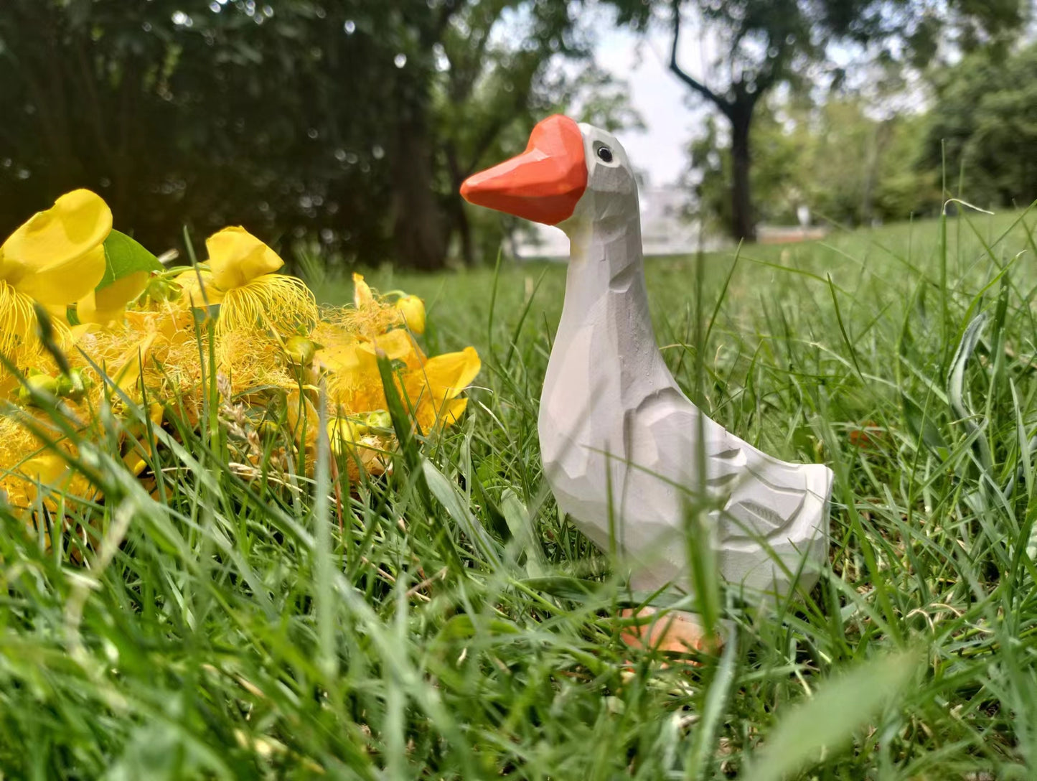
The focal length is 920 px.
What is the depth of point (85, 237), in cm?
17.1
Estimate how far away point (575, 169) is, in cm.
16.6
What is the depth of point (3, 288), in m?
0.170
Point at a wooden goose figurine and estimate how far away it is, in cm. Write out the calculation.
Pixel: (639, 398)
Edges: (531, 136), (734, 584)
Size in pixels = √((734 − 531)² + (584 − 136)²) = 492 px
Real size ≈ 8.8 cm
Distance = focal length × real size ÷ size in pixels = 920 × 8.8 ÷ 492 = 16.5 cm
